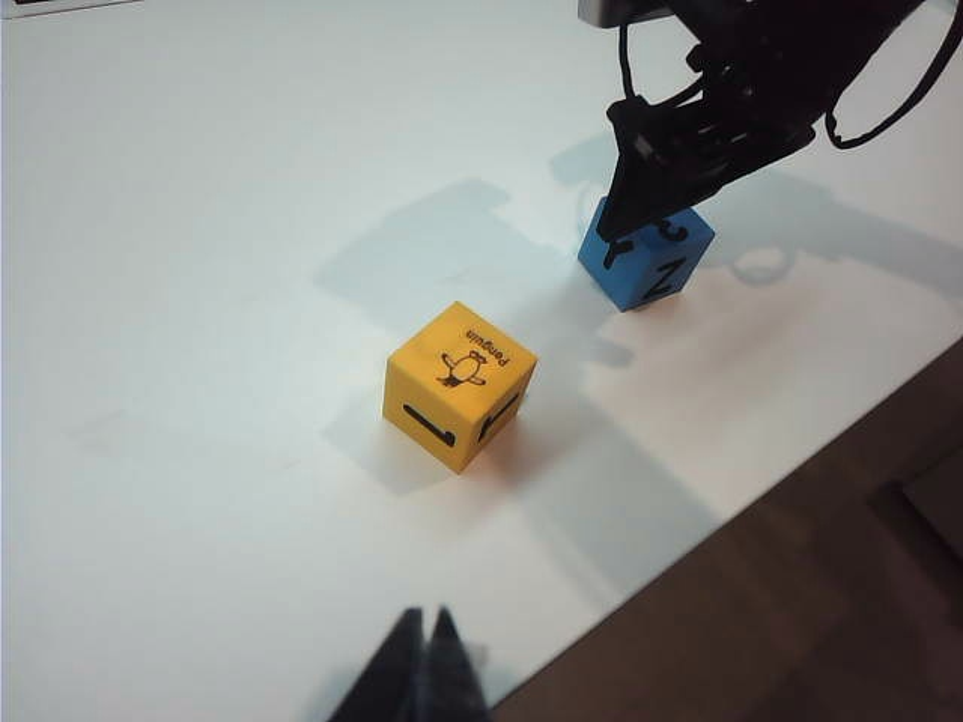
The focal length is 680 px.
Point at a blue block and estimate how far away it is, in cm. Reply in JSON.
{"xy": [650, 262], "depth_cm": 38.3}
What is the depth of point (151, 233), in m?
0.384
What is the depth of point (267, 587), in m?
0.285
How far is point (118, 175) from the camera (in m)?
0.405
